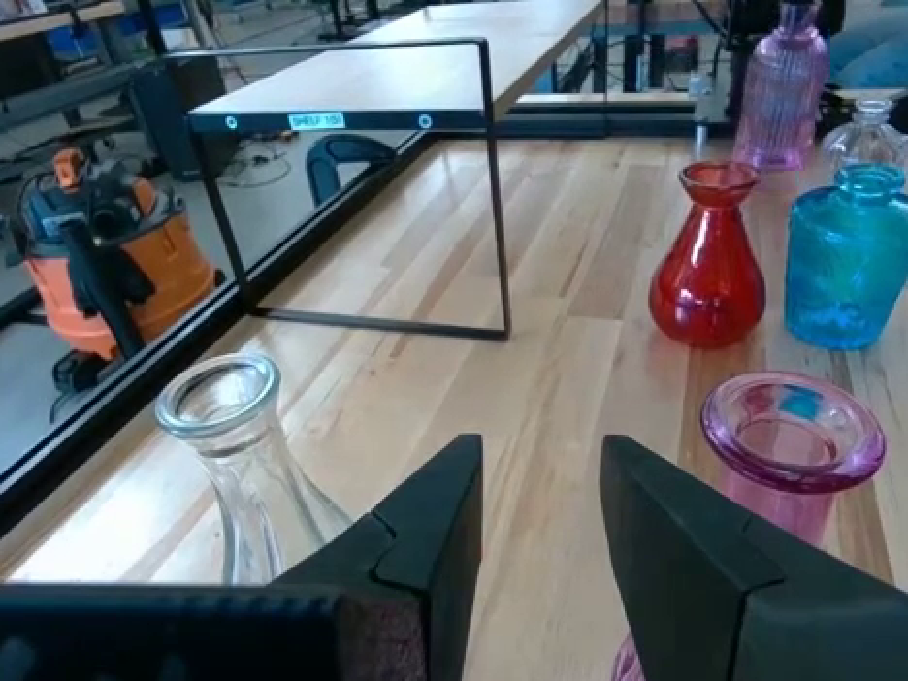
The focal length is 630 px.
Are both of these false from the camera's view: 'the red vase at (x=707, y=293) is left of the gripper' and 'the gripper is right of the red vase at (x=707, y=293)'?

Yes.

Would turning the camera right reduce the error in centring the ribbed pink vase at (x=792, y=433)?

Yes.

Suppose a depth-based mist overlay is applied to the picture. Which of the ribbed pink vase at (x=792, y=433) or the red vase at (x=707, y=293) would be hidden more by the mist?

The red vase.

Moving leftward in the image from the blue vase at (x=862, y=224), is the gripper heading away from or toward the red vase at (x=707, y=293)?

Toward.

